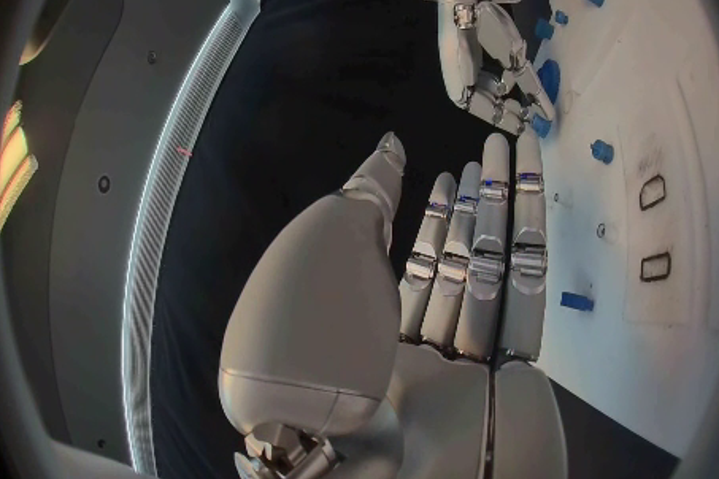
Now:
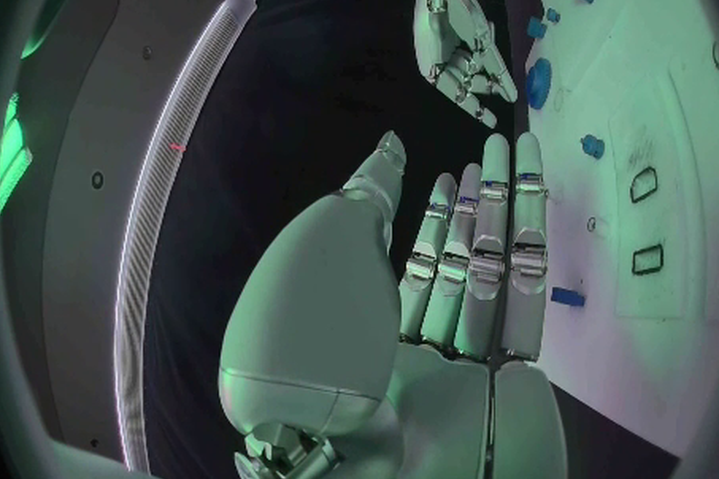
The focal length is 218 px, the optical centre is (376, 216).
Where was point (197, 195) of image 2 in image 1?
[204, 198]
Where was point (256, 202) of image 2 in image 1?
[263, 204]
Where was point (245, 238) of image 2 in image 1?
[252, 241]
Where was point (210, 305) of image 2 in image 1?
[217, 307]
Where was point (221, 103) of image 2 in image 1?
[227, 106]
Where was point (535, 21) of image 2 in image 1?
[543, 22]
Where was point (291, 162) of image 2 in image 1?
[297, 164]
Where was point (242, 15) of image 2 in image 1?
[246, 17]
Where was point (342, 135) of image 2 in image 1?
[348, 137]
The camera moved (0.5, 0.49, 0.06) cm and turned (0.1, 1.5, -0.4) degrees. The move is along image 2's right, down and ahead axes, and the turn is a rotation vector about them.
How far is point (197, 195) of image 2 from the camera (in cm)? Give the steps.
Same point in image 1: (204, 198)
Lens distortion: too large to triangulate
Depth ≈ 89.6 cm
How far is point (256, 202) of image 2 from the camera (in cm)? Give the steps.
Same point in image 1: (263, 204)
Lens distortion: too large to triangulate
Depth ≈ 78.2 cm
